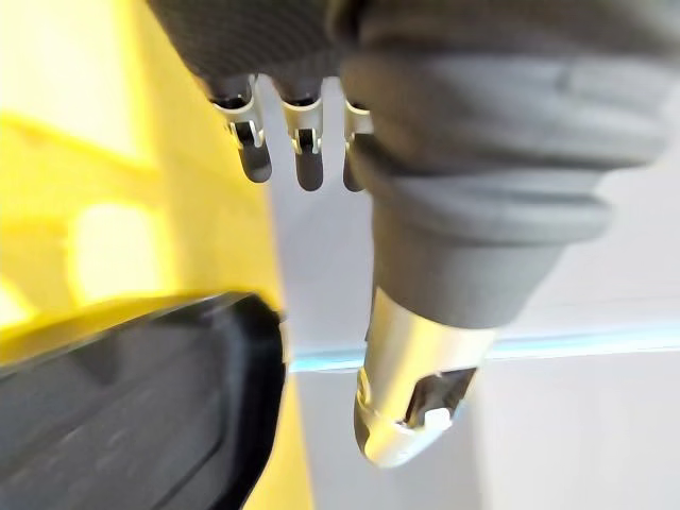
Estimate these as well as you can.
[request] Tell me the distance between the camera and the surface at (172, 359). Roughly is fine. Reply in plain English.
[reply] The surface at (172, 359) has a depth from the camera of 15 centimeters.
[request] Tell me the distance between the camera and the surface at (187, 109). Roughly is fine. Reply in plain English.
[reply] The surface at (187, 109) has a depth from the camera of 20 centimeters.
[request] Tell me the distance between the camera and the surface at (145, 352). Roughly is fine. Reply in plain English.
[reply] The surface at (145, 352) has a depth from the camera of 13 centimeters.
